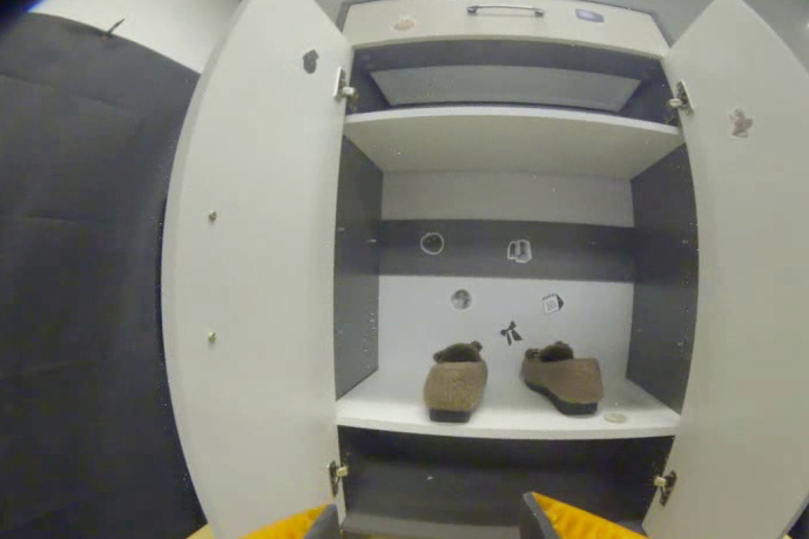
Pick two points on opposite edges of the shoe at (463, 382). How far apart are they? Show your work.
Real size ≈ 8.4 cm
Opposite edges: (425, 382), (485, 382)
Apparent size = 485 − 425 = 60 px
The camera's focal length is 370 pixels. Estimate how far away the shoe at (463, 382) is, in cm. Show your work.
Depth = focal length × real size ÷ apparent size = 370 × 8.4 ÷ 60 = 51.8 cm
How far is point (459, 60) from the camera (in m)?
0.51
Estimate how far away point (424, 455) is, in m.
0.85
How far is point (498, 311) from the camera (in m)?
0.75
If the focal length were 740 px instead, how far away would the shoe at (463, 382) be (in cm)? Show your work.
Depth = focal length × real size ÷ apparent size = 740 × 8.4 ÷ 60 = 103.6 cm
